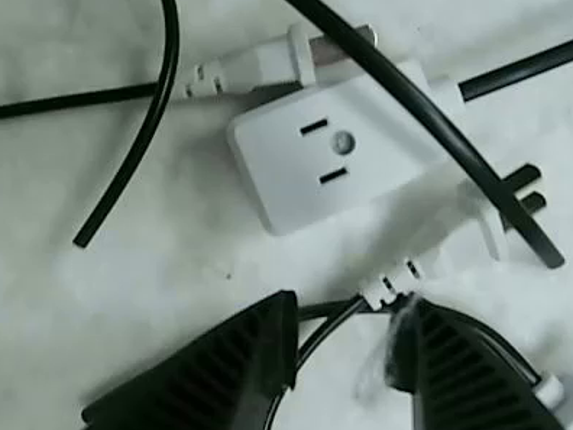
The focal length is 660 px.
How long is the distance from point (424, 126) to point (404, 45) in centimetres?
3.3

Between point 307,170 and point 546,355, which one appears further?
point 546,355

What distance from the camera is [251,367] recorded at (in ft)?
0.370

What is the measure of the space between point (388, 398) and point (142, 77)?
105 millimetres

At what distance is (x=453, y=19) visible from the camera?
6.64 inches

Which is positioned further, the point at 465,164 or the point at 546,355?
the point at 546,355

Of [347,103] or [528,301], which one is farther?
[528,301]

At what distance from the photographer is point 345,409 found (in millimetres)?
174

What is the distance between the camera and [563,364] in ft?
0.575

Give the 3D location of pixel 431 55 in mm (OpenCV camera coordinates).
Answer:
(38, -41, 169)

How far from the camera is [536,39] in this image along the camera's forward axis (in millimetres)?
170

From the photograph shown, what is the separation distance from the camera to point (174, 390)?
0.106 metres

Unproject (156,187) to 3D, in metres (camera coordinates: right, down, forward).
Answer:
(-0.033, -0.007, 0.169)

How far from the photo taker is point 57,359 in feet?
0.558

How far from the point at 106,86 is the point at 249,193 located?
0.048 meters

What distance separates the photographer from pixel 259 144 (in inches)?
5.77

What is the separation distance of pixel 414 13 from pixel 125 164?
82 mm

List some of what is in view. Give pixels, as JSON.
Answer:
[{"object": "thin cord", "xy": [330, 325]}]
